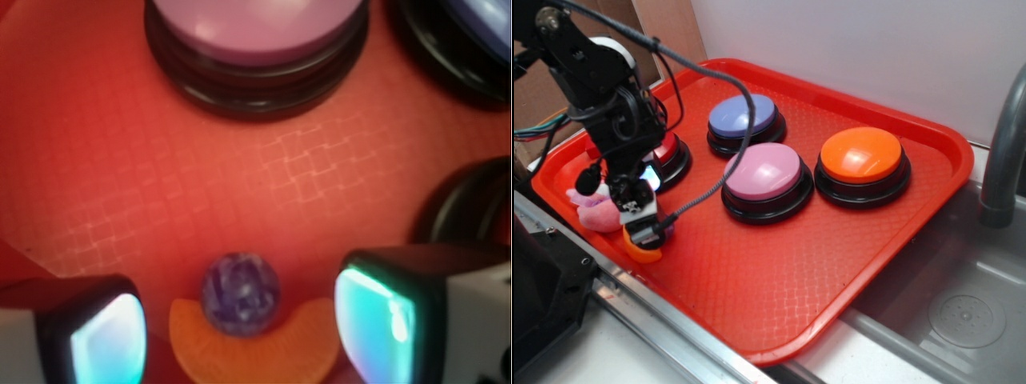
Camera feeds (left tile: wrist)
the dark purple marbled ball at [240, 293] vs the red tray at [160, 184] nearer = dark purple marbled ball
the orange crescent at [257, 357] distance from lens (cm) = 8
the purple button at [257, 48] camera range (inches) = 3
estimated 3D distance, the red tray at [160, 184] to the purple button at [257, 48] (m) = 0.06
